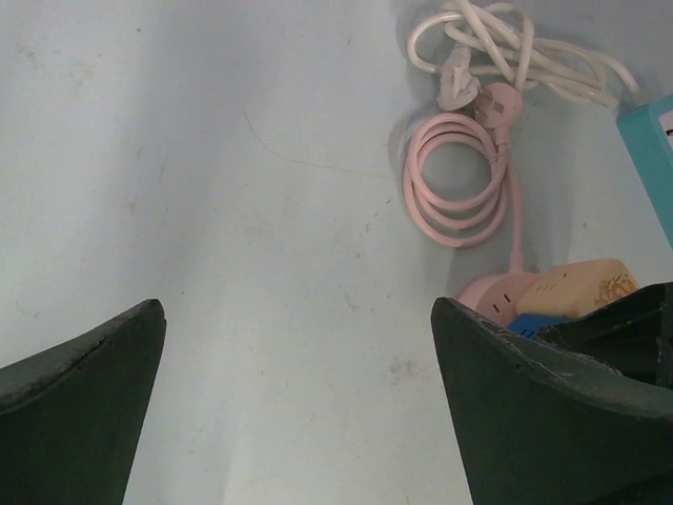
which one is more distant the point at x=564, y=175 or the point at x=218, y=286 the point at x=564, y=175
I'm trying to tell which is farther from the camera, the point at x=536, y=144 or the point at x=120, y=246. the point at x=536, y=144
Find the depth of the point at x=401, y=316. 0.354 meters
